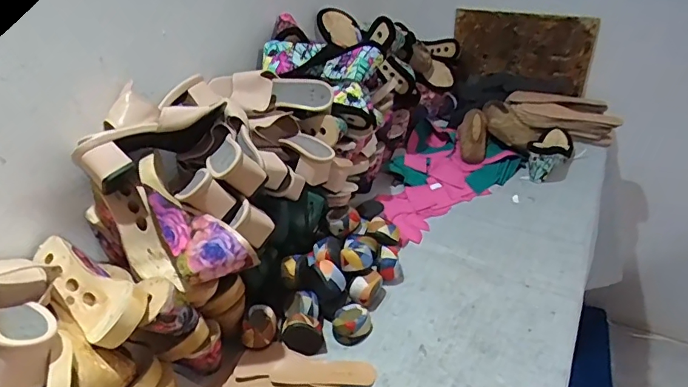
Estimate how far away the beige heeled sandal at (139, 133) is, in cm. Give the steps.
Edge pixels: (72, 158), (225, 102)
Real span ≈ 24.3 cm
Span in pixels = √((225 − 72)² + (158 − 102)²) = 163 px
Focal length ≈ 480 px
Depth = focal length × real span / span in pixels = 480 × 24.3 / 163 = 71.6 cm
